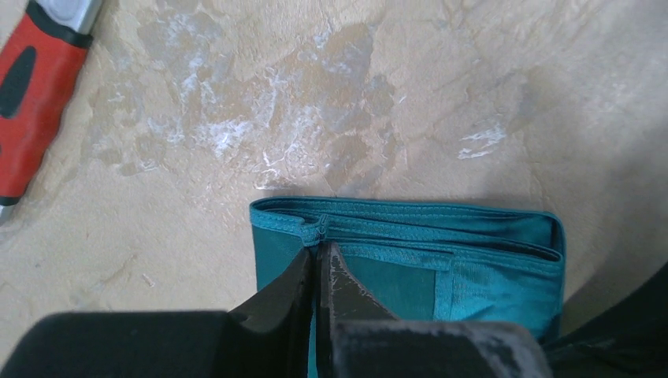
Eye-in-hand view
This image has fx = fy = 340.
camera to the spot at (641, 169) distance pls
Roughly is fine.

16cm

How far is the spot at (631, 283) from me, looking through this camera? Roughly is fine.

18cm

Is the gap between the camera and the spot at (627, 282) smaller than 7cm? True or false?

false

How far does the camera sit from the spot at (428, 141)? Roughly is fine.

17cm

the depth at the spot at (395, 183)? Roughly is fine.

18cm

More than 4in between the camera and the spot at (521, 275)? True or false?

true

